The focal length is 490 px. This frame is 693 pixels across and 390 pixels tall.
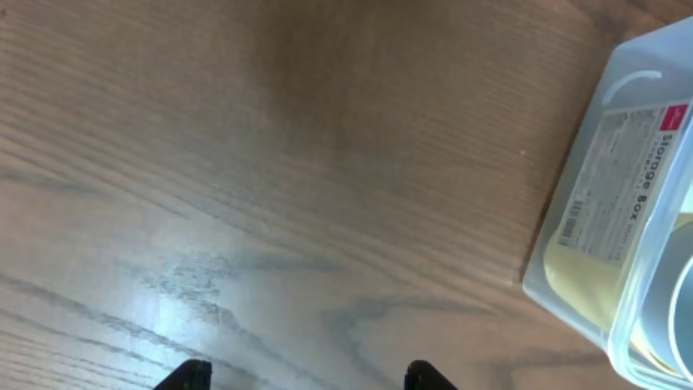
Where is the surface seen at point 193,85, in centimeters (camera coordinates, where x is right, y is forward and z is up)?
(-8.5, 26.5, 6.0)

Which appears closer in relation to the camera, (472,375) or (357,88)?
(357,88)

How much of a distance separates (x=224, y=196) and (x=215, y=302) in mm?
63

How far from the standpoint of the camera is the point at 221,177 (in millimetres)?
273

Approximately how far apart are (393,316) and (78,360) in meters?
0.191

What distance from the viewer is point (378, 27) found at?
0.282 metres

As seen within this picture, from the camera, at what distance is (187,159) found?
10.56 inches

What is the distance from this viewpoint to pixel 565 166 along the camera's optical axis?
0.310 metres

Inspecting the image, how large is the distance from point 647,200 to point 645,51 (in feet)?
0.336

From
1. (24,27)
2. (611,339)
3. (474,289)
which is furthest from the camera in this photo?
(474,289)

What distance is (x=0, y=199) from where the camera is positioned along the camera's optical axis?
0.250m

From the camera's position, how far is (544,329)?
32.2 cm

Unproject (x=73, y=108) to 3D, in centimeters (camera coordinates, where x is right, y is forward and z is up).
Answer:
(-14.9, 25.4, 4.8)

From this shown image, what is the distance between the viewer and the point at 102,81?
255mm

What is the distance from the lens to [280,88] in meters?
0.275

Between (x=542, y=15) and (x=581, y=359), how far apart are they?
21.8 cm

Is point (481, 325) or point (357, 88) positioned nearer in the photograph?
point (357, 88)

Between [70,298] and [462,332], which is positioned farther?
[462,332]

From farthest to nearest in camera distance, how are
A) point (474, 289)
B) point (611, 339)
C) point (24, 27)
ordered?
1. point (474, 289)
2. point (24, 27)
3. point (611, 339)

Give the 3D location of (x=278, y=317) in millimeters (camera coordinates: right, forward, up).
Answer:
(-41, 287, -74)

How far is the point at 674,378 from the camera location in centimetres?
20.7

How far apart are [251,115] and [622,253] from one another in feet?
0.629

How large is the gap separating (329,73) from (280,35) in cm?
3.5
